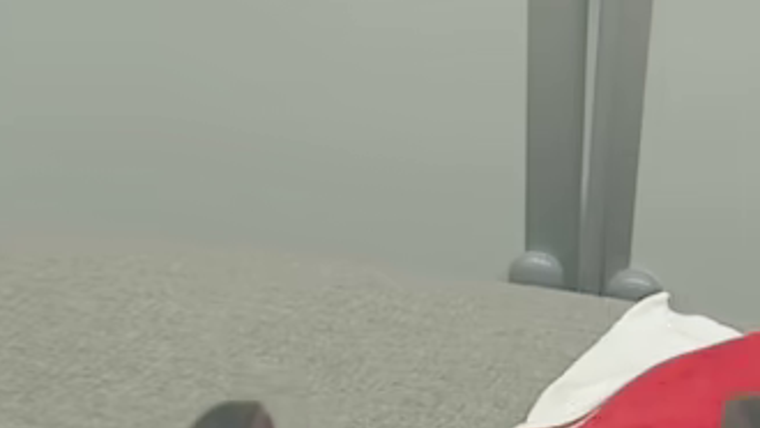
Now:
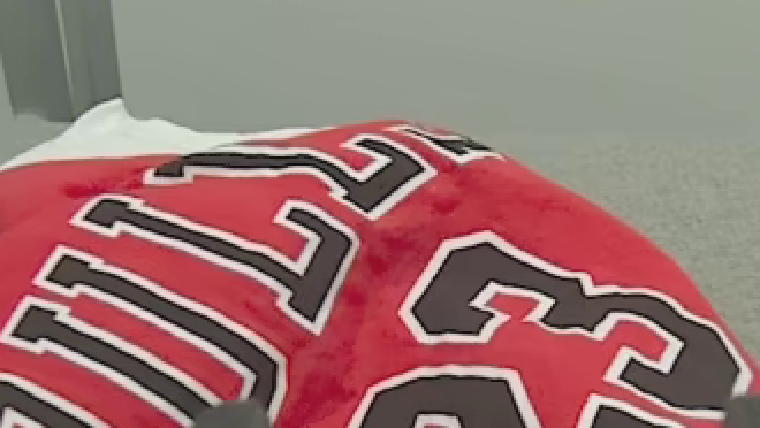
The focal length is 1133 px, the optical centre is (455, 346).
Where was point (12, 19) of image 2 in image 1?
[542, 165]
